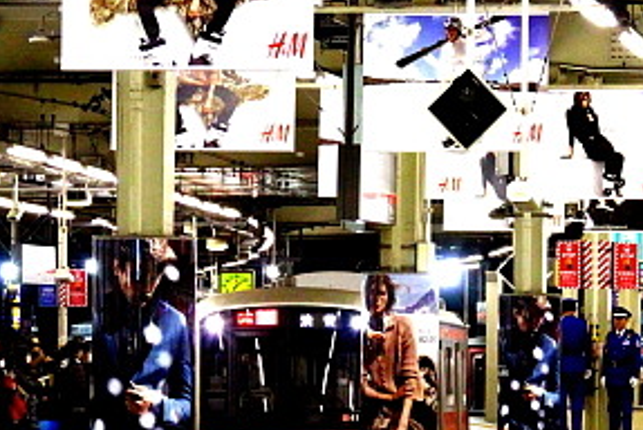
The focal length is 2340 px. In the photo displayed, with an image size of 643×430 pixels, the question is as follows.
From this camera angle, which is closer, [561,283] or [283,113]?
[283,113]

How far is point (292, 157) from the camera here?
40.5m

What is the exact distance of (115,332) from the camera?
1385cm

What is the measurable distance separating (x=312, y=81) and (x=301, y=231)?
29197mm

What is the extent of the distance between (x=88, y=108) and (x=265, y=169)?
12676mm

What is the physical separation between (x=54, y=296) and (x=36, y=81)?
1562 centimetres

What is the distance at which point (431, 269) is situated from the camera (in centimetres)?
2142

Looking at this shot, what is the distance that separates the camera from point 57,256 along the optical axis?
4313 cm

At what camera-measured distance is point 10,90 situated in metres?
33.4

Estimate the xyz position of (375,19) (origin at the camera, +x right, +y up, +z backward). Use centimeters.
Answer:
(46, 168, -2003)

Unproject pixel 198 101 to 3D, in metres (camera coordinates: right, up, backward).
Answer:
(-1.13, 1.04, -21.53)

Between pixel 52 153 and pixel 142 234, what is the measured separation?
1947 centimetres

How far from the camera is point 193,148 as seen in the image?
2127cm

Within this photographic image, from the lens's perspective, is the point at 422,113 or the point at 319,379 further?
the point at 319,379

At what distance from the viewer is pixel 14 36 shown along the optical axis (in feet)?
88.0

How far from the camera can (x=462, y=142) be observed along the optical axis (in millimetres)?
17611

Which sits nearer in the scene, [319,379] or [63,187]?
[319,379]

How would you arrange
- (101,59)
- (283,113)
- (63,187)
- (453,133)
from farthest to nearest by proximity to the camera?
(63,187)
(283,113)
(453,133)
(101,59)

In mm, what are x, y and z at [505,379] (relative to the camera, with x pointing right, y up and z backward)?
(1739, -1560, -22064)

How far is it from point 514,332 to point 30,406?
12735mm

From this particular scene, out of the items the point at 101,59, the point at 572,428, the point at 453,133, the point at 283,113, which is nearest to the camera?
the point at 101,59

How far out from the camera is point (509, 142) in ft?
66.0

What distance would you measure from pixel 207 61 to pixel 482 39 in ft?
24.4
